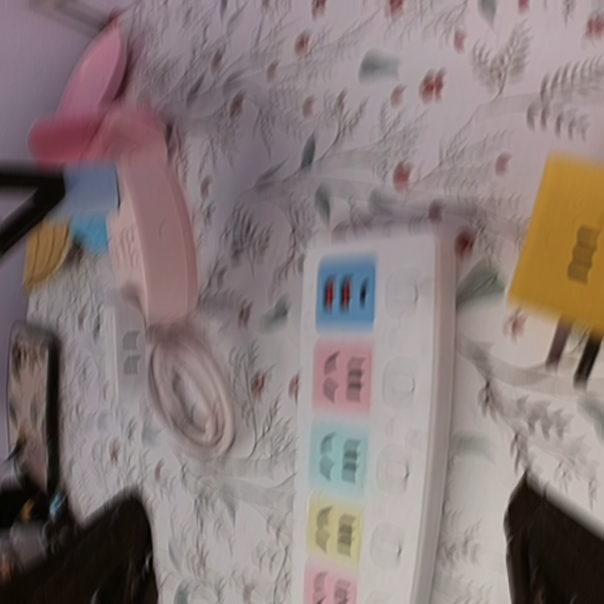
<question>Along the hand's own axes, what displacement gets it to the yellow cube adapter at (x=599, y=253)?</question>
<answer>Right by 3.6 inches, up by 1.9 inches, forward by 2.3 inches.</answer>
